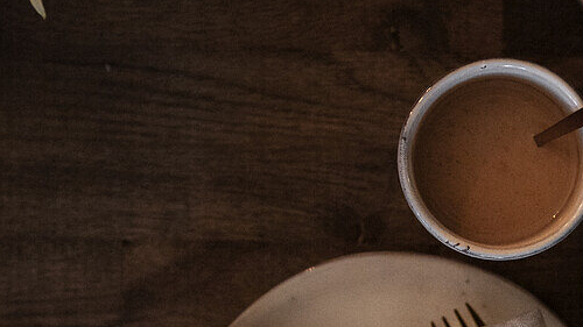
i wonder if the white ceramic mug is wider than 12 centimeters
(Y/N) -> N
